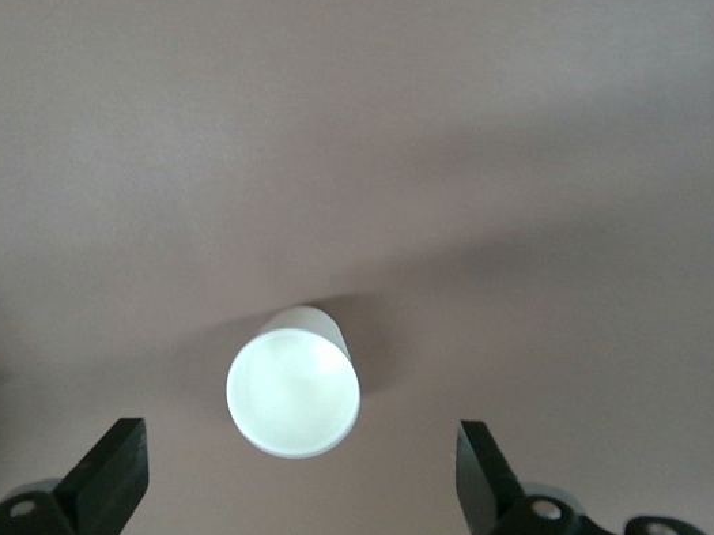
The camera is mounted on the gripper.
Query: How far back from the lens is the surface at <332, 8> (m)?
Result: ~0.336 meters.
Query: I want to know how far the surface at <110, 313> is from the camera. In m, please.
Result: ~0.373 meters.
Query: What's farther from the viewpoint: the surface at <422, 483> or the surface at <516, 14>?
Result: The surface at <422, 483>.
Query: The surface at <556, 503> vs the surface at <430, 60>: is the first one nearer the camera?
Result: Yes.
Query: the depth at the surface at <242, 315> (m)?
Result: ~0.378 meters.
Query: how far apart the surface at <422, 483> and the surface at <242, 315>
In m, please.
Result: ~0.189 meters.
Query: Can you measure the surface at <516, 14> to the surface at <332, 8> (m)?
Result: ~0.120 meters.
